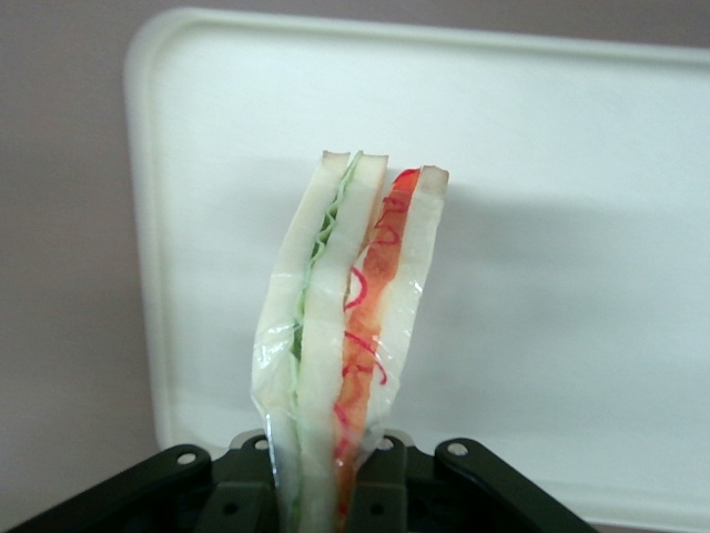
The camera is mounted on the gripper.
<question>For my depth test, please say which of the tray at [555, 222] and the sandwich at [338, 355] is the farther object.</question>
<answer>the tray</answer>
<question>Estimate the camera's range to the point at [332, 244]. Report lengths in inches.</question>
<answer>4.7 inches</answer>
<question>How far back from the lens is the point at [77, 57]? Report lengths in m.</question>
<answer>0.207 metres</answer>
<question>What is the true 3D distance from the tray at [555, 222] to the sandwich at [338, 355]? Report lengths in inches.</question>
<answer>6.4 inches</answer>
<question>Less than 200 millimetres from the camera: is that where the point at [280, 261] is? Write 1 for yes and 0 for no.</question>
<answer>1</answer>
